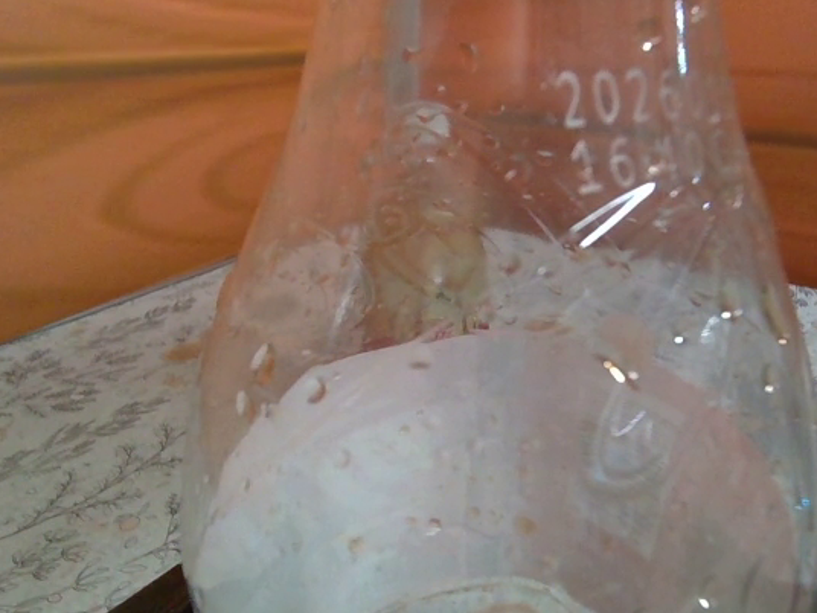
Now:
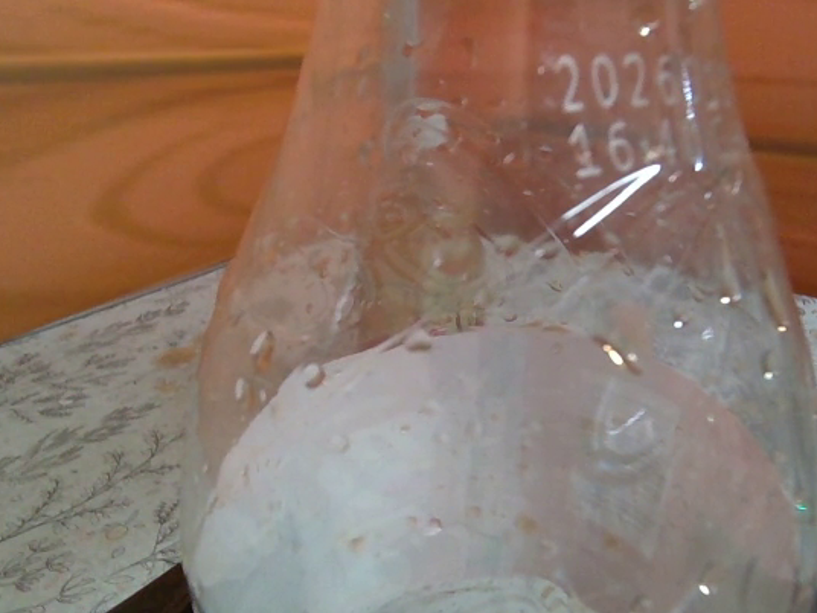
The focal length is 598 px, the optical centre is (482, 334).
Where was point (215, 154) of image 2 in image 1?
[220, 152]
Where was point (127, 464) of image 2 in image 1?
[138, 457]
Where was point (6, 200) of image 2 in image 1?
[16, 199]
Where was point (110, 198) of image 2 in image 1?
[117, 197]
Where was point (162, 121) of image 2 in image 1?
[167, 119]
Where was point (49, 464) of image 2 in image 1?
[62, 457]
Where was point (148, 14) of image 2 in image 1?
[152, 13]
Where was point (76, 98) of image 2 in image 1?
[83, 97]
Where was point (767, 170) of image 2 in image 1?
[769, 162]
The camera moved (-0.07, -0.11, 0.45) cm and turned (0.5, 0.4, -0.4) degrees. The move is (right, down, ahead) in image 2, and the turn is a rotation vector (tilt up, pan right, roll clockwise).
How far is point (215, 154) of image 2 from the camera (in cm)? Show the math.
Match in image 1: (220, 152)
Lens distortion: small
Without the rotation = (220, 152) rotated by (-0.5, -0.4, 0.4) degrees = (217, 155)
Shift in x = 217 - 215 = 2 px, too small to triangulate
Estimated depth ≈ 59.6 cm
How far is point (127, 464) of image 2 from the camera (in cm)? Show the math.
Match in image 1: (138, 457)
Lens distortion: small
Without the rotation = (138, 457) rotated by (-0.5, -0.4, 0.4) degrees = (131, 461)
Shift in x = 131 - 127 = 4 px, too small to triangulate
Estimated depth ≈ 32.2 cm
